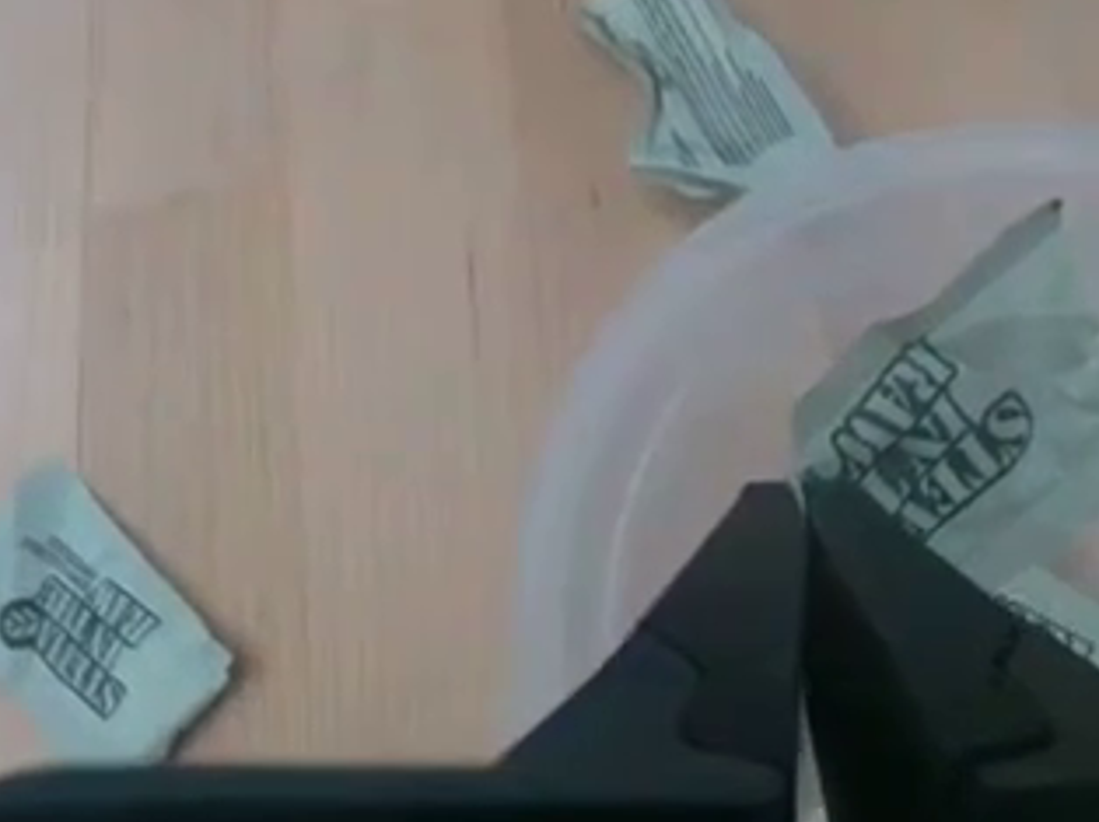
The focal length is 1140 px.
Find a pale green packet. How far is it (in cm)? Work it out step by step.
Location: (82, 634)
Endpoints: (12, 696), (148, 565)
Span in the image = sqrt((148 - 12)^2 + (696 - 565)^2) = 189 px
Real span ≈ 3.3 cm
Distance from the camera = focal length * real span / span in the image = 1140 * 3.3 / 189 = 19.9 cm
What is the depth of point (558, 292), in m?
0.198
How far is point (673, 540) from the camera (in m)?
0.141
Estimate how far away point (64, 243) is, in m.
0.229
